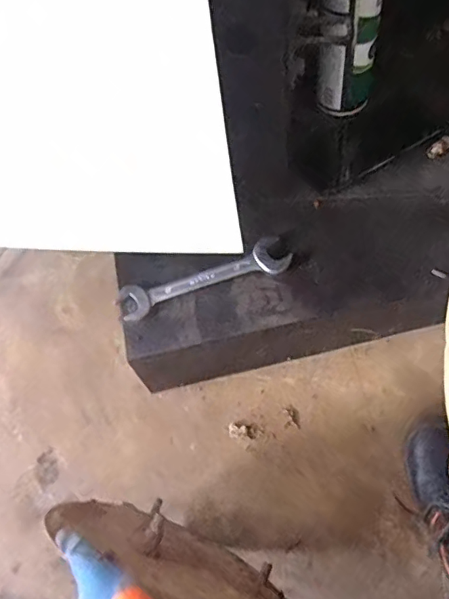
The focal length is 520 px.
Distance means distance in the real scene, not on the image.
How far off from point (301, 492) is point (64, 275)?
568mm

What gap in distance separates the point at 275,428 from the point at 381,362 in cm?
20.2

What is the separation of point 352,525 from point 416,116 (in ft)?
1.801

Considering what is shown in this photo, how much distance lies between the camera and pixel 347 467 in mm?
763

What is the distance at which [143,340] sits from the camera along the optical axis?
0.746 metres

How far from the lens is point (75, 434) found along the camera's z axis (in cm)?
84.1

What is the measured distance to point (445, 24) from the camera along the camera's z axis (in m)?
0.569

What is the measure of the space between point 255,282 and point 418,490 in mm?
366

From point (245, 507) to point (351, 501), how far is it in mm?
152

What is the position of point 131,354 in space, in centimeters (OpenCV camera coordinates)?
(-13.2, 7.7, 73.8)

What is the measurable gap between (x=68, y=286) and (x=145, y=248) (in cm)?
41.7

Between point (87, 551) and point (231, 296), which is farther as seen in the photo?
point (231, 296)

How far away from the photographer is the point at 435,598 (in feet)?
2.209

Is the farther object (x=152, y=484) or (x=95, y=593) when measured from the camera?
(x=152, y=484)

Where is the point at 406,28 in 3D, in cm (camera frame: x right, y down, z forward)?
(20.9, -31.1, 58.8)

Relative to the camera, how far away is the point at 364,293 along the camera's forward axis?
730mm

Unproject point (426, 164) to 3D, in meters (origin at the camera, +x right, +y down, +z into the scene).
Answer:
(0.220, -0.147, 0.557)

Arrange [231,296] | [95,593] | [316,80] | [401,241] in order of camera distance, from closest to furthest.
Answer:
[95,593], [316,80], [401,241], [231,296]

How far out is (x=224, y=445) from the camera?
0.801 meters

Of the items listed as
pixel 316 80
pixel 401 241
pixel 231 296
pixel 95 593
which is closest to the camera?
pixel 95 593

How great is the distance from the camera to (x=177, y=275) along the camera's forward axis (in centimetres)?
76.1

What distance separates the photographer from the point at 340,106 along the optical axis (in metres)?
0.598

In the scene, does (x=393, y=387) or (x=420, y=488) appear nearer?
(x=420, y=488)
